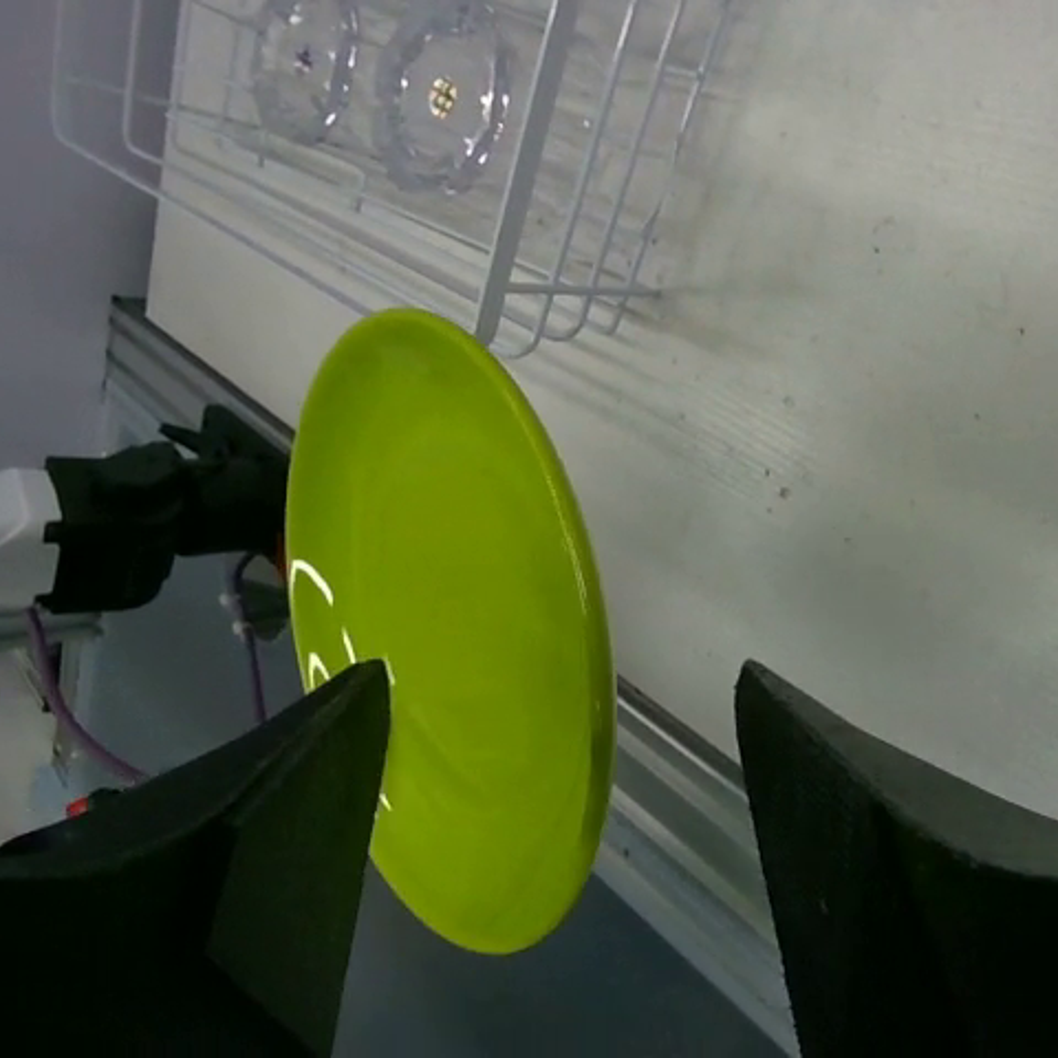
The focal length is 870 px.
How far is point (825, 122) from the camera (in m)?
0.317
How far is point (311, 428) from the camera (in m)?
0.235
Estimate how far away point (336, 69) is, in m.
0.329
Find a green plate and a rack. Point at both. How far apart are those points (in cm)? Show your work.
Green plate: pixel (441, 560), depth ~ 21.3 cm
Rack: pixel (574, 199), depth ~ 37.7 cm
Gap across the image ~ 15.8 cm
Depth gap = 37.7 - 21.3 = 16.4 cm
Straight-line distance = sqrt(gap across the image**2 + depth gap**2) = sqrt(15.8**2 + 16.4**2) = 22.8 cm
